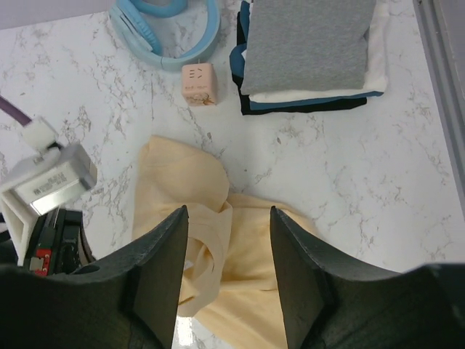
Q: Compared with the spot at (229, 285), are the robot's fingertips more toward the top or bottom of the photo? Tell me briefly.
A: The robot's fingertips are nearer the top of the photo than the spot at (229, 285).
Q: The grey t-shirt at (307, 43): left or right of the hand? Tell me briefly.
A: Pretty sure it's right.
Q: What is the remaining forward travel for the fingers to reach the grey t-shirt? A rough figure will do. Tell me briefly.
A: Still 0.34 meters.
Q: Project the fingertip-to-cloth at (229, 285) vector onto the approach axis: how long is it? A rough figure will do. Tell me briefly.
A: 0.08 meters.
